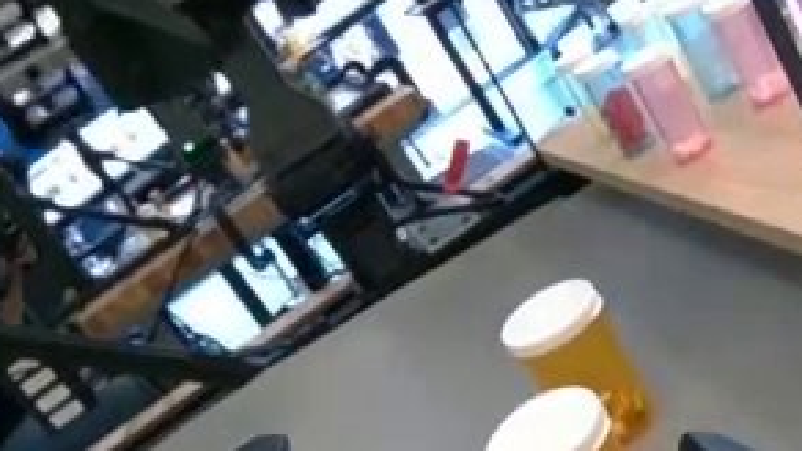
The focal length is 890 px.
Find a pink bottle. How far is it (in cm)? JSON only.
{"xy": [655, 72], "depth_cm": 50.4}
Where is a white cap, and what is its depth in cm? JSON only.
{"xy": [550, 435], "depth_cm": 31.3}
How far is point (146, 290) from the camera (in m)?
1.79
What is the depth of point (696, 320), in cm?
45.5
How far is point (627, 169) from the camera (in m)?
0.55
